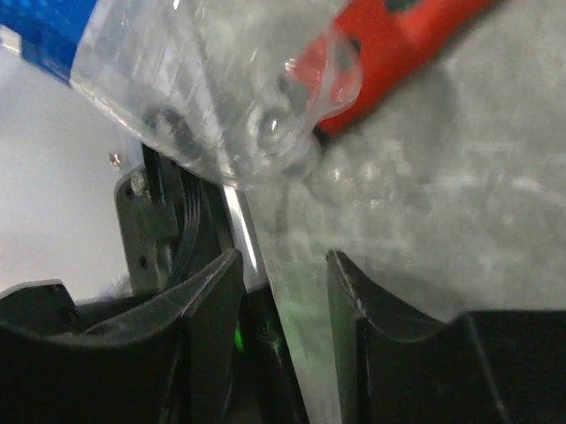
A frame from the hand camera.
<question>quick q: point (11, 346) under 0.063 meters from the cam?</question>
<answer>yes</answer>
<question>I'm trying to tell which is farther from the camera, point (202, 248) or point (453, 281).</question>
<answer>point (202, 248)</answer>
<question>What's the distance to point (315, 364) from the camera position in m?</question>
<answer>0.158</answer>
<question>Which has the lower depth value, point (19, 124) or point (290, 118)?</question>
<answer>point (290, 118)</answer>
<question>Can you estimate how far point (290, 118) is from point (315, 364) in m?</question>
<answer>0.101</answer>
